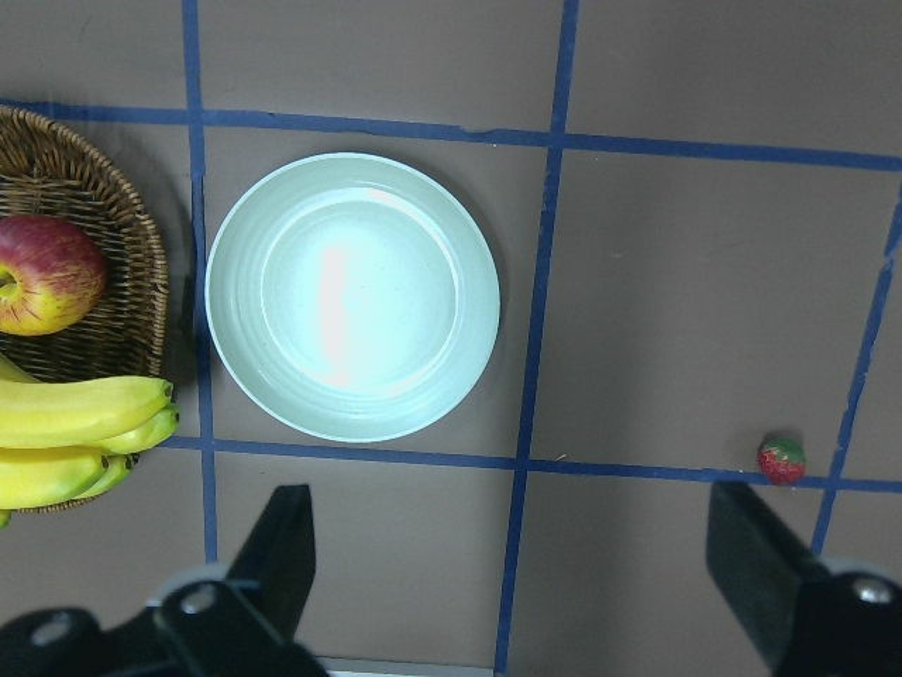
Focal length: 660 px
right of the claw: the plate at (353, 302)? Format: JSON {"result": false}
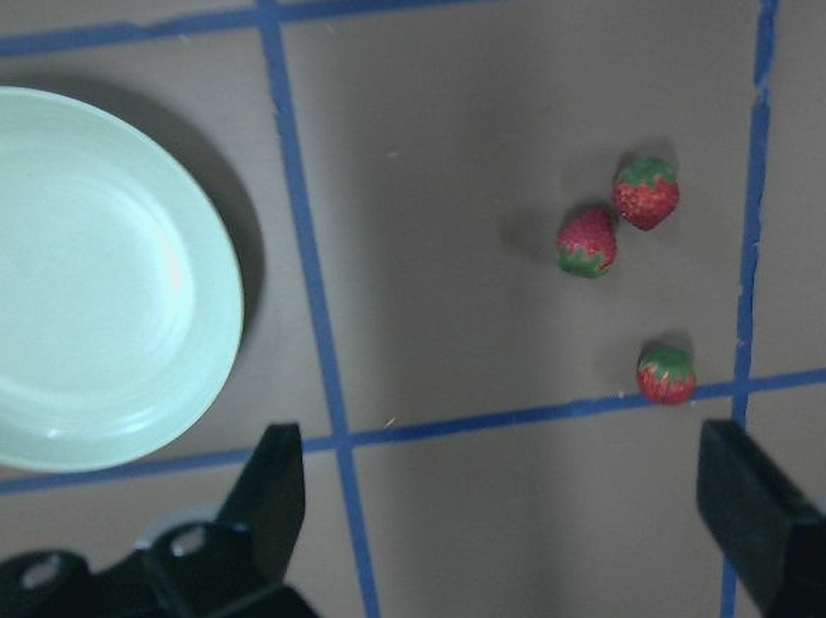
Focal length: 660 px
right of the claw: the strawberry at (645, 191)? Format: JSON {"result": true}
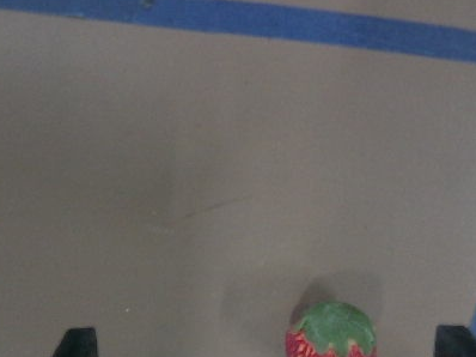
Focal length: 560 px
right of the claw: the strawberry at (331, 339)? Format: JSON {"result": true}
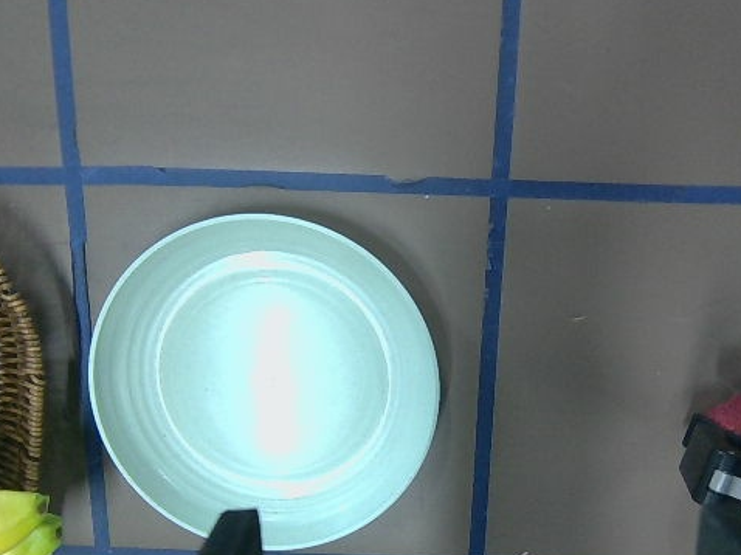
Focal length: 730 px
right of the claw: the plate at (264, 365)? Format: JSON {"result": false}
